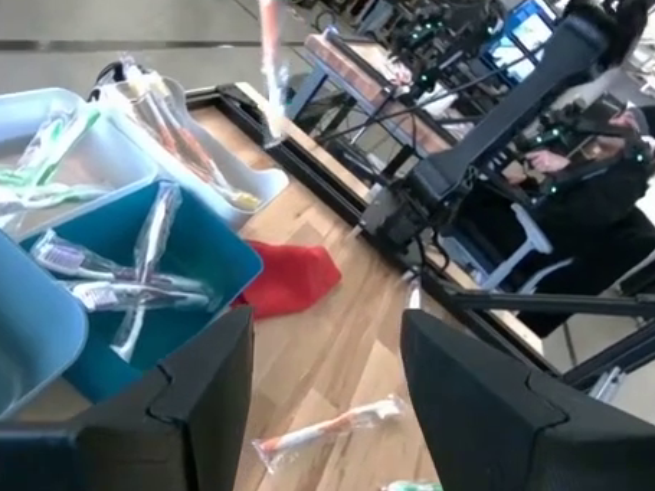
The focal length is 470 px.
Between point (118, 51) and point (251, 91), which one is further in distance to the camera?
point (118, 51)

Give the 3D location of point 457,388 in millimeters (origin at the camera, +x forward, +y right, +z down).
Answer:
(80, 22, 24)

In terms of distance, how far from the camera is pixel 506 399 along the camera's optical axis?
0.067m

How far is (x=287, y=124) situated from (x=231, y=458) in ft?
2.790

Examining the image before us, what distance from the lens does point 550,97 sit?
0.643 meters

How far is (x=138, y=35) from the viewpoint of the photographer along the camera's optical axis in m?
2.904

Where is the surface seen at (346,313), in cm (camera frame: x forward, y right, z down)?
(58.4, 2.2, 8.4)

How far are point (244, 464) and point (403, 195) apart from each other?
0.513 m

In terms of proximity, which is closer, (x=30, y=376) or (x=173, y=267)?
(x=30, y=376)

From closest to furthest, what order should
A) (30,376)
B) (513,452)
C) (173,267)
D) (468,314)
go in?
1. (513,452)
2. (30,376)
3. (173,267)
4. (468,314)

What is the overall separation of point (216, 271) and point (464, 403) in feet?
1.278

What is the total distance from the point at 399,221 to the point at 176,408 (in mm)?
705

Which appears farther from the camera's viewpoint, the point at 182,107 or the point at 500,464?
the point at 182,107

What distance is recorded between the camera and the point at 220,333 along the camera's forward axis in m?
0.088

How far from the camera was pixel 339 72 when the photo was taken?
1.761 m

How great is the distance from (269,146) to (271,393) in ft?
1.490

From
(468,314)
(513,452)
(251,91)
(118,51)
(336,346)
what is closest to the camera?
(513,452)

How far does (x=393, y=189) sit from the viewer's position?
857 millimetres

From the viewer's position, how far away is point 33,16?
7.516 feet

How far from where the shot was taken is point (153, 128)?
0.478 meters

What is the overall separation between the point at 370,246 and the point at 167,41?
301.5cm

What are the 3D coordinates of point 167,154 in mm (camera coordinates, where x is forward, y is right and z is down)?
(427, -150, -85)

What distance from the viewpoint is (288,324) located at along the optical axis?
0.498 meters
